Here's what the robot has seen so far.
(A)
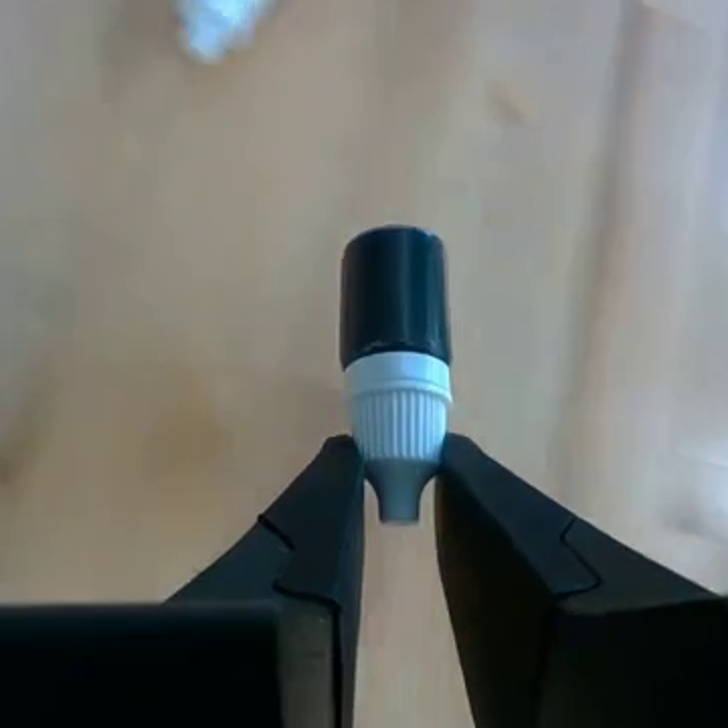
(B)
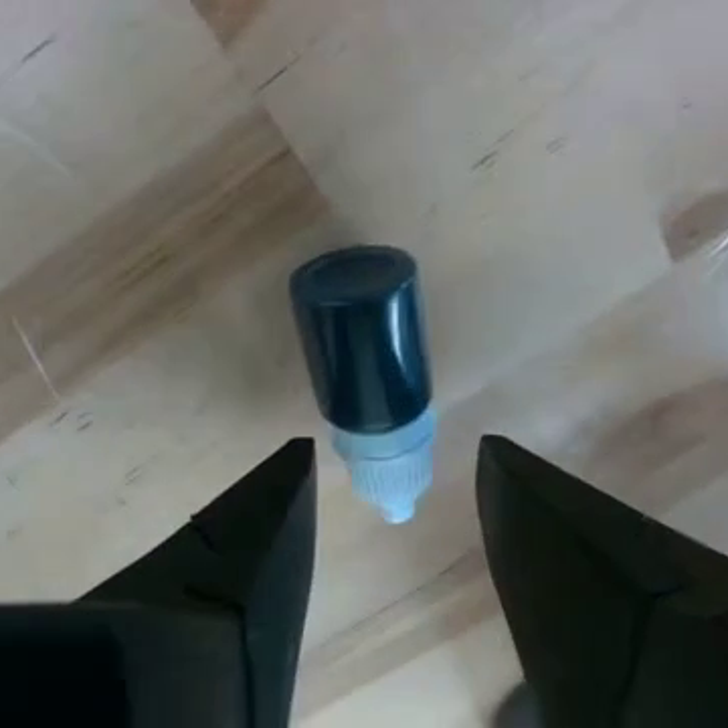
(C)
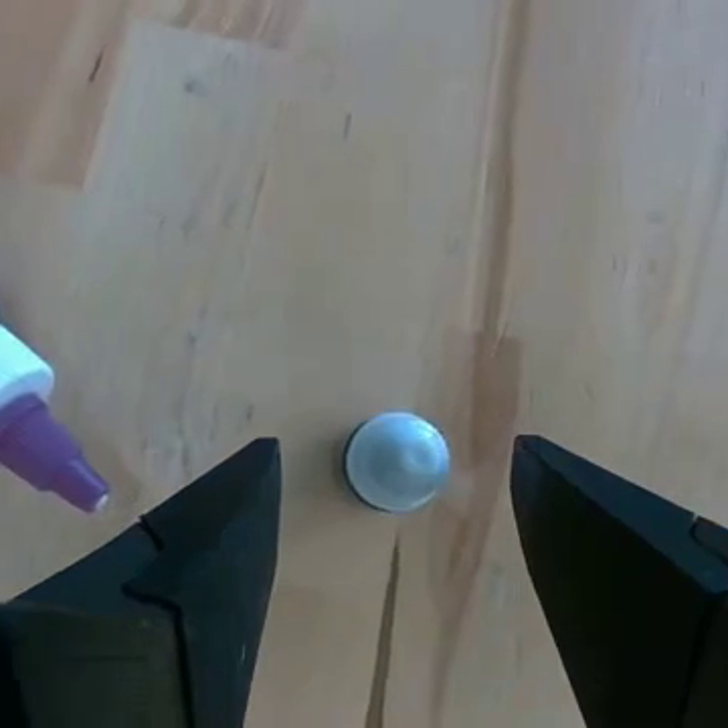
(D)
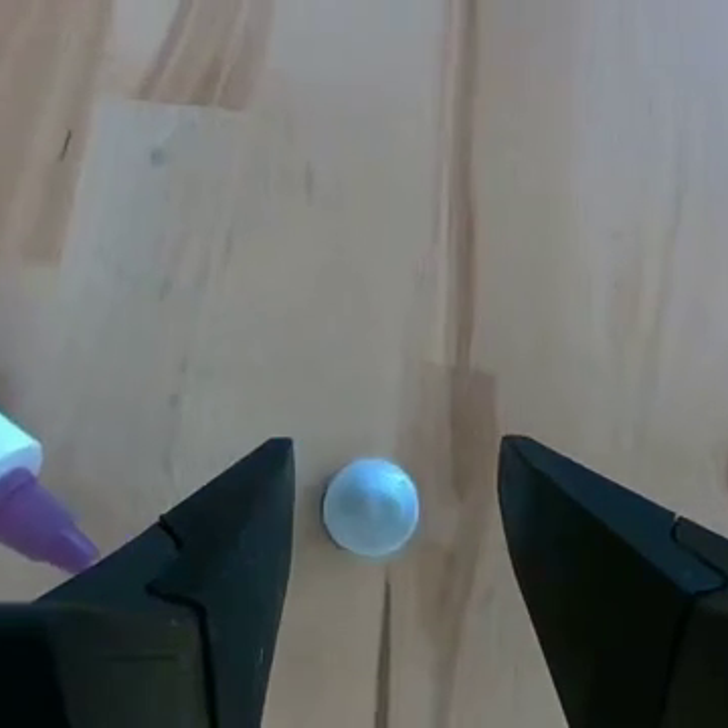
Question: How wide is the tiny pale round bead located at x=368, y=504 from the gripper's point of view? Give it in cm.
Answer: Roughly 2.2 cm

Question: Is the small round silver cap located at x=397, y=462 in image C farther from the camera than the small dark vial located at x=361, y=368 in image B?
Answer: Yes

